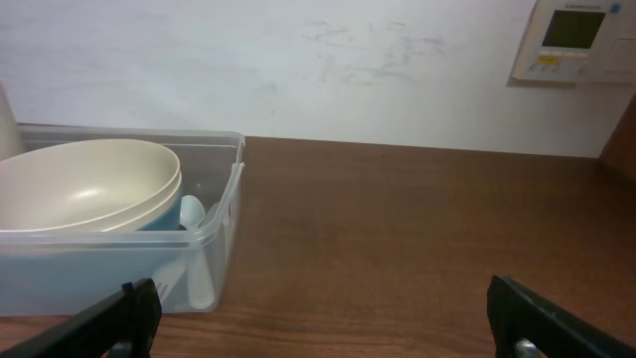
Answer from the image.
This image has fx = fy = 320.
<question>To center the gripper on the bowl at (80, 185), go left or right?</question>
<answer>Left.</answer>
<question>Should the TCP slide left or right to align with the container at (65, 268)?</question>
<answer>Left.</answer>
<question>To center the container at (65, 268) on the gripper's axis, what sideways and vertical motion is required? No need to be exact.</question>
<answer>Left 7 inches, down 3 inches.</answer>
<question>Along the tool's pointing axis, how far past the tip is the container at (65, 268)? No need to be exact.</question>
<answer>4 inches.</answer>
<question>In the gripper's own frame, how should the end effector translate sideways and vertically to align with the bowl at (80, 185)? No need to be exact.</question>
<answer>Left 11 inches, down 3 inches.</answer>
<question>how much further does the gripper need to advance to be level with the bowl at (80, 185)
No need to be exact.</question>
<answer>10 inches.</answer>
